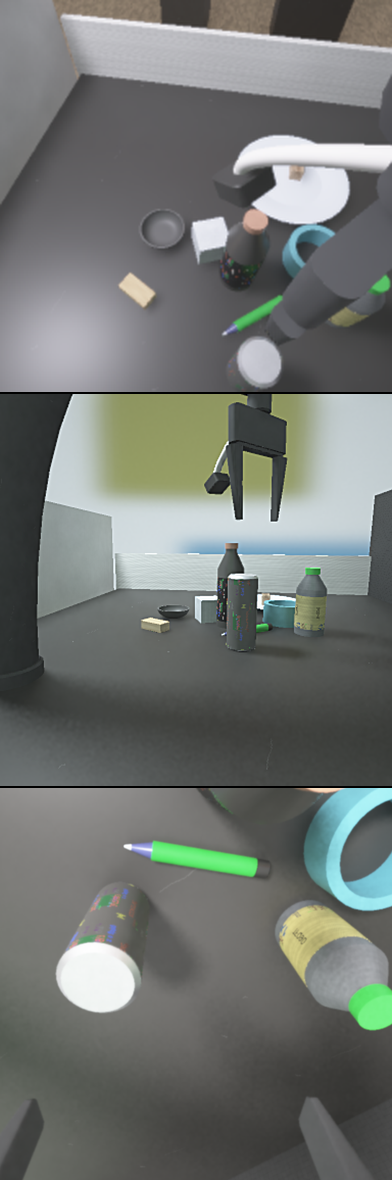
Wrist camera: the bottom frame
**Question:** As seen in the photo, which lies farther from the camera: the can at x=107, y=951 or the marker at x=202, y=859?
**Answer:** Probably the marker.

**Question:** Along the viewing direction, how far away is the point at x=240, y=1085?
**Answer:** About 47.3 cm from the camera.

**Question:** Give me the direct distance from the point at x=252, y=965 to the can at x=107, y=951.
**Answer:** approx 20.7 cm

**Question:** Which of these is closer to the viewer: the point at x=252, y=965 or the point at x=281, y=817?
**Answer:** I'd say the point at x=281, y=817.

